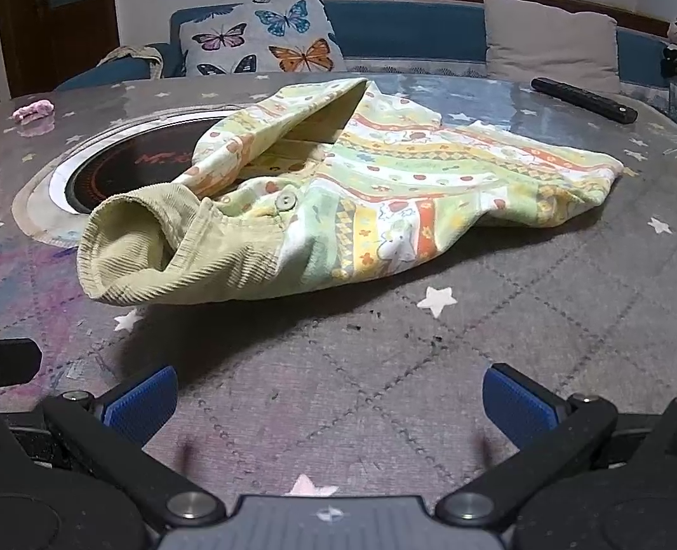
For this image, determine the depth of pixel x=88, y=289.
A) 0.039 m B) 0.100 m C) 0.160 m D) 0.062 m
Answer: C
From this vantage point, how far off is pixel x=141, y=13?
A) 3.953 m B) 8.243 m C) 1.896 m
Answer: C
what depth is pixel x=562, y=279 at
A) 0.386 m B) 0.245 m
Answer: B
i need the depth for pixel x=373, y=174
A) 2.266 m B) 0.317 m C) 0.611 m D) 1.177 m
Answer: B
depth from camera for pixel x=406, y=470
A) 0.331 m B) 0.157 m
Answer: B
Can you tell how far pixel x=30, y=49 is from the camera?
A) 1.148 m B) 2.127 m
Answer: B
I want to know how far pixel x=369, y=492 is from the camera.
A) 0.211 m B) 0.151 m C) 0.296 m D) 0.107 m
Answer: B
